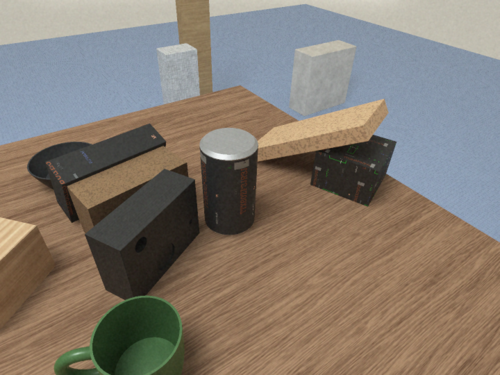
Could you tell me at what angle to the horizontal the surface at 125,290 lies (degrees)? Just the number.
90
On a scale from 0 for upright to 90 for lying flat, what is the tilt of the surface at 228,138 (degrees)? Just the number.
90
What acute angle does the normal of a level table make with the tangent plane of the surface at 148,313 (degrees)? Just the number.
3
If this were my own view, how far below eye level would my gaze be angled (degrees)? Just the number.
39
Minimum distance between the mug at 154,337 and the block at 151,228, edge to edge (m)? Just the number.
0.034
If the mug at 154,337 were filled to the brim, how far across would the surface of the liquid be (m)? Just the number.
0.066
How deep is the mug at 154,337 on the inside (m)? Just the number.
0.058
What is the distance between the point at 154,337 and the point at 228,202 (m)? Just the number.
0.159
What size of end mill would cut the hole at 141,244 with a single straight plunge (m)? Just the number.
0.016
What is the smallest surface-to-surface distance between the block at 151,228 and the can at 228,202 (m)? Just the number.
0.013
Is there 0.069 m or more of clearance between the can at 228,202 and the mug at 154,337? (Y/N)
Y.
